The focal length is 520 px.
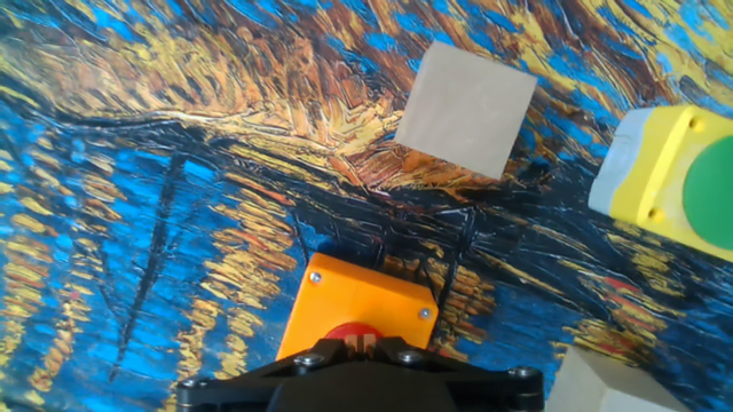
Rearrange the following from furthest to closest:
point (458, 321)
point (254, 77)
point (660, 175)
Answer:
point (458, 321) > point (254, 77) > point (660, 175)

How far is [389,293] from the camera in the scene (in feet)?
0.938

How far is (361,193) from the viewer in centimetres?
34.0

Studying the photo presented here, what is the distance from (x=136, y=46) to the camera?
328 mm

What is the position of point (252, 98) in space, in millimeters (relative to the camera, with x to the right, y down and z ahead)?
(-75, -66, 332)

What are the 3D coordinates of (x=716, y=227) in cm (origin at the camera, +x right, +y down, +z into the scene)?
(17.5, 1.3, 26.2)

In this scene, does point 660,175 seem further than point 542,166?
No

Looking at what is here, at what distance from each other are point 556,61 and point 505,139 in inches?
3.47

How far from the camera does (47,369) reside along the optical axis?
353mm

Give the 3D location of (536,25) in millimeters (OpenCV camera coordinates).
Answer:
(105, -111, 328)

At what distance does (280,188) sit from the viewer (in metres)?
0.341

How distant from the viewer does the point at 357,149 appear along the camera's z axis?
334mm

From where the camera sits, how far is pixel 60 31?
0.327m

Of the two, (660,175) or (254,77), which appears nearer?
(660,175)

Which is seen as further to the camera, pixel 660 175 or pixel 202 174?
pixel 202 174

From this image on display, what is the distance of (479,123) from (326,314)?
0.437 ft

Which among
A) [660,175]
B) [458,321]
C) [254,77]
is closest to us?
[660,175]

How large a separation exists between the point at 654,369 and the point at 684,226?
5.31 inches

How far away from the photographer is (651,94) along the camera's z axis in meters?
0.334

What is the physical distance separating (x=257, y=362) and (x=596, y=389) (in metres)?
0.216

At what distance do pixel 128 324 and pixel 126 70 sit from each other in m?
0.168

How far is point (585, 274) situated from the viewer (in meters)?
0.344

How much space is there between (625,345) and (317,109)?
10.30 inches
